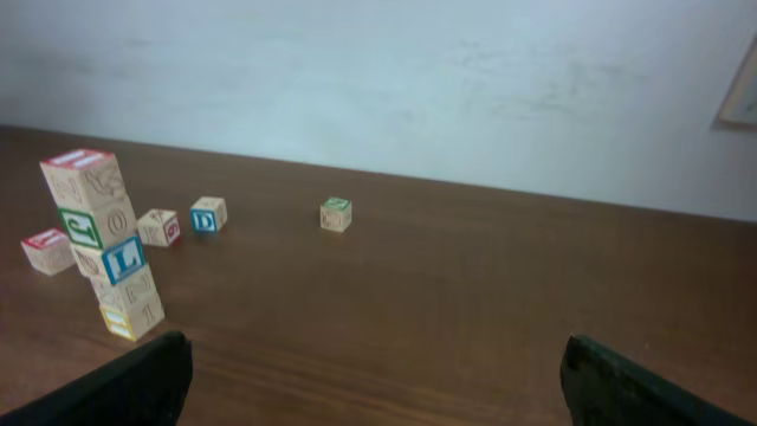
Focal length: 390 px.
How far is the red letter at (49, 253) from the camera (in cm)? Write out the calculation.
Actual span ~ 4.4 cm
Edges: (41, 232), (57, 273)
Apparent span = sqrt((57 - 41)**2 + (273 - 232)**2) = 44 px
Depth = focal length * actual span / apparent span = 390 * 4.4 / 44 = 39.0 cm
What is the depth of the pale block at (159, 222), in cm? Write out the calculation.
Actual span ~ 4.3 cm
Edges: (159, 208), (159, 246)
Apparent span = 246 - 208 = 38 px
Depth = focal length * actual span / apparent span = 390 * 4.3 / 38 = 44.1 cm
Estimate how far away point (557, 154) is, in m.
0.572
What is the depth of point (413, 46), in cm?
54.1
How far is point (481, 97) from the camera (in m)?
0.555
